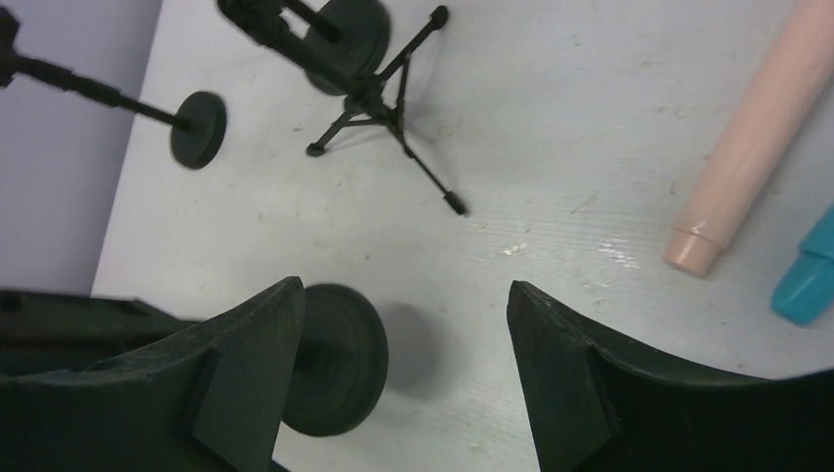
[request] Which direction, left or right, do you sweep the peach microphone to get it closer to the gripper, as the camera sees it?
[reply] left
[request] With sorted(objs, key=lambda o: o.x), would the peach microphone appear after or before a detection at the image's centre column?
[reply] after
